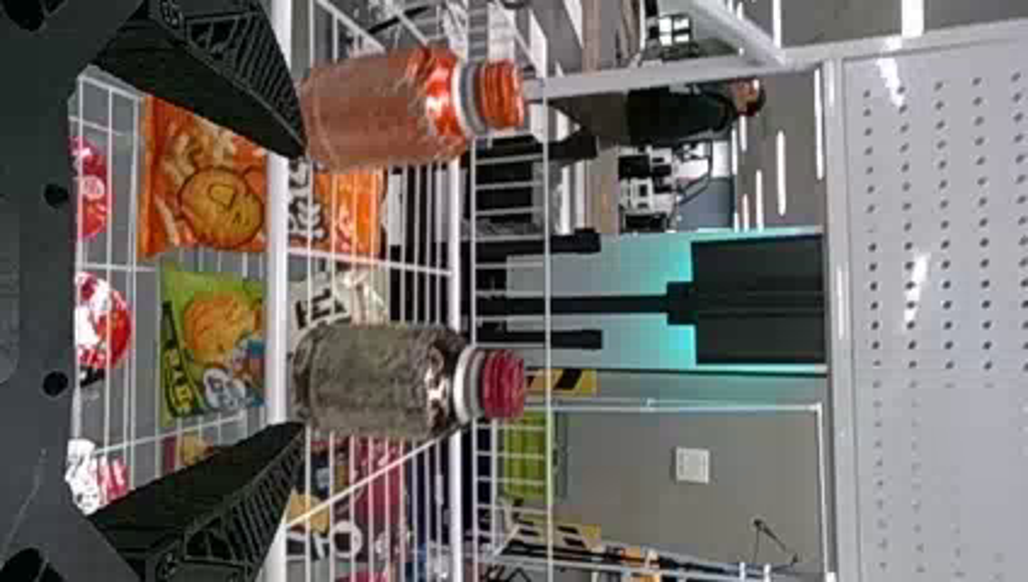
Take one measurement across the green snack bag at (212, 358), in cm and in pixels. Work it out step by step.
Actual span ≈ 13.2 cm
Opposite edges: (212, 275), (212, 411)
Apparent span = 411 - 275 = 136 px
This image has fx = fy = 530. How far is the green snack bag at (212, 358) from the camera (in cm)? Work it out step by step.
Depth = focal length * actual span / apparent span = 530 * 13.2 / 136 = 51.4 cm
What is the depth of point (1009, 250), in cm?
39.9
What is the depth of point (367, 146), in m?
0.299
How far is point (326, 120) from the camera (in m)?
0.298
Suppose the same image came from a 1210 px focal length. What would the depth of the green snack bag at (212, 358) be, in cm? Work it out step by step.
Depth = focal length * actual span / apparent span = 1210 * 13.2 / 136 = 117.4 cm
